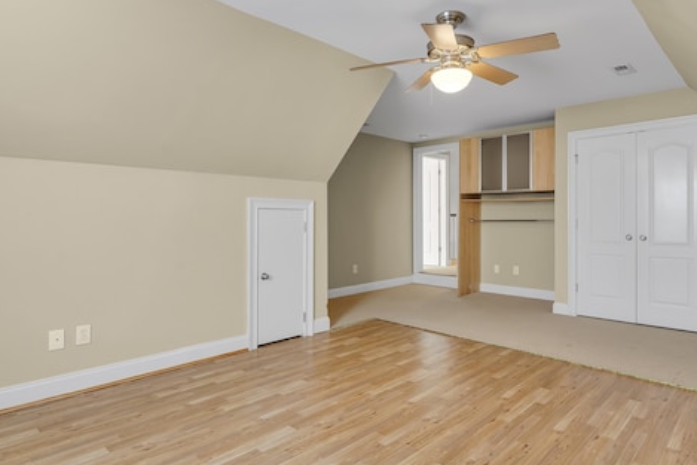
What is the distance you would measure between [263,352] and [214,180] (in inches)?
64.1

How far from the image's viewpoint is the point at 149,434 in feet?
8.82

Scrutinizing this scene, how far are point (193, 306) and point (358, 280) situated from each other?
3414 mm

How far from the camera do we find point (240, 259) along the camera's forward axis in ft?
13.7

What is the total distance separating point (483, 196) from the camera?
6.59 metres

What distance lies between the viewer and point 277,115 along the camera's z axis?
3746mm

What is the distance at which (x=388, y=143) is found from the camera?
7.24 m

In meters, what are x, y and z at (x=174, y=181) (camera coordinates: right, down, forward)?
(-1.42, -0.42, 3.75)

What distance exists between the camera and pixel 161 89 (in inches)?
122

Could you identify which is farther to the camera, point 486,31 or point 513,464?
point 486,31

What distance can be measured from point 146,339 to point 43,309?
73 cm

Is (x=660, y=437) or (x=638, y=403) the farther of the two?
(x=638, y=403)

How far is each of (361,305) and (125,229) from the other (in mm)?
3288

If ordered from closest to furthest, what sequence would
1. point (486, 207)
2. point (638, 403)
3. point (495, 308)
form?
point (638, 403), point (495, 308), point (486, 207)

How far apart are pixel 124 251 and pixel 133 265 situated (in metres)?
0.12

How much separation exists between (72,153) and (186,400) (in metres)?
1.89

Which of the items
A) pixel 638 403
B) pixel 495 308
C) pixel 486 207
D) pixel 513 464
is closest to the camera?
pixel 513 464

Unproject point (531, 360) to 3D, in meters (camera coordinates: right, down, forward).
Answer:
(1.58, 1.10, 3.65)

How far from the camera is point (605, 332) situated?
171 inches

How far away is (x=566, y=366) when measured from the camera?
3480 mm

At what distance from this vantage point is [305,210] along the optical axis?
182 inches

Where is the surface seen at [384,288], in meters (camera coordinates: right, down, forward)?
(0.61, 0.93, 7.19)

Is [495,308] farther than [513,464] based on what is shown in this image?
Yes
